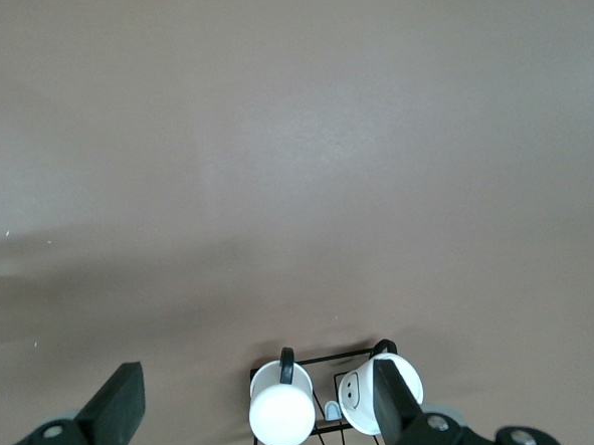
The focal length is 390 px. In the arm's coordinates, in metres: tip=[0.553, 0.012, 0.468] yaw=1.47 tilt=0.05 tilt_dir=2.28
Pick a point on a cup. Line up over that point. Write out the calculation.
Cup: pixel (280, 410)
Spot straight below the gripper: (266, 239)
Gap right in the picture ≈ 0.017 m
Gap up in the picture ≈ -0.208 m
Picture right, in the arm's axes = (cos(yaw), sin(yaw)) = (cos(1.47), sin(1.47)) = (0.101, 0.995)
Picture up, in the arm's axes = (-sin(yaw), cos(yaw)) = (-0.995, 0.101)
Move = gap right · picture right + gap up · picture up = 0.017 · (0.101, 0.995) + (-0.208) · (-0.995, 0.101) = (0.209, -0.004) m
Goal = tip + move = (0.553, 0.012) + (0.209, -0.004) = (0.762, 0.008) m
Length of the move = √(0.209² + (-0.004)²) = 0.209 m
Lined up to begin with (within 0.02 m)? 0.209 ≥ 0.02, so no
